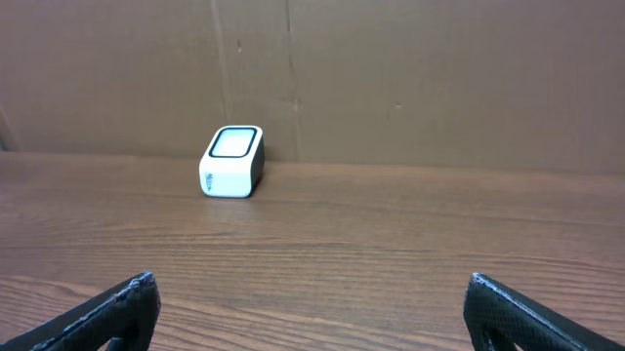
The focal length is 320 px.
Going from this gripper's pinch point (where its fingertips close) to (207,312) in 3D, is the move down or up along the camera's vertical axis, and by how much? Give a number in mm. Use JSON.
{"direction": "down", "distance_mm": 105}

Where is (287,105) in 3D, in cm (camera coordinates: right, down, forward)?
(-4.3, -13.5, 62.2)

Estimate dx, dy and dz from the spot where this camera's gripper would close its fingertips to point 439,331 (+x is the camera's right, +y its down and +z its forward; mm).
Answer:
(119, 109, 191)

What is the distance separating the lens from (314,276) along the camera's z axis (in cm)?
35.8

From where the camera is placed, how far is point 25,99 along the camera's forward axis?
0.757 meters

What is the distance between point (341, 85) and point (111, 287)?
1.531ft

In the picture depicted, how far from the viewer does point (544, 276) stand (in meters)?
0.340

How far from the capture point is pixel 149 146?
28.94 inches

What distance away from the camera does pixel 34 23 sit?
669mm

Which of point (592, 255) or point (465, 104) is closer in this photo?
point (592, 255)

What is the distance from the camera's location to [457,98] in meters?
0.552

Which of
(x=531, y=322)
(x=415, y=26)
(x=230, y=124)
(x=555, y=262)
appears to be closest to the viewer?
(x=531, y=322)

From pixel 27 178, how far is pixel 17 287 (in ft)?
1.289

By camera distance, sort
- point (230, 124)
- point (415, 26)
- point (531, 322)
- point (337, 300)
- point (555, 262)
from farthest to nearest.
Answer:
point (230, 124) > point (415, 26) > point (555, 262) > point (337, 300) > point (531, 322)

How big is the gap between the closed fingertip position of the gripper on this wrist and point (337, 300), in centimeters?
25.0

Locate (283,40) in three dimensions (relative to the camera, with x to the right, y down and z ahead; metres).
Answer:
(-0.047, -0.243, 0.573)

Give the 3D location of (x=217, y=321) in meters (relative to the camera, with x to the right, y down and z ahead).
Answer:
(-0.090, 0.144, 0.308)

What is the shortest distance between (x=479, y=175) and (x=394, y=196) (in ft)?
0.586

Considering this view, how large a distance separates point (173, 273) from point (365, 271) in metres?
0.225

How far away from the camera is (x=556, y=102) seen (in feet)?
1.711

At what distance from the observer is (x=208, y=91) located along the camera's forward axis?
2.119 ft

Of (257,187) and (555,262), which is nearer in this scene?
(555,262)

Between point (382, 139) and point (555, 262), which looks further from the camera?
point (382, 139)

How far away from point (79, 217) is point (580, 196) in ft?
2.580

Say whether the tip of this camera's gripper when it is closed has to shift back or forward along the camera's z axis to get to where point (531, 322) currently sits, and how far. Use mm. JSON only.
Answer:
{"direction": "back", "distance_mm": 28}

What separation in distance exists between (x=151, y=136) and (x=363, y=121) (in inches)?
18.86

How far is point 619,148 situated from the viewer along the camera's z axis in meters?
0.529
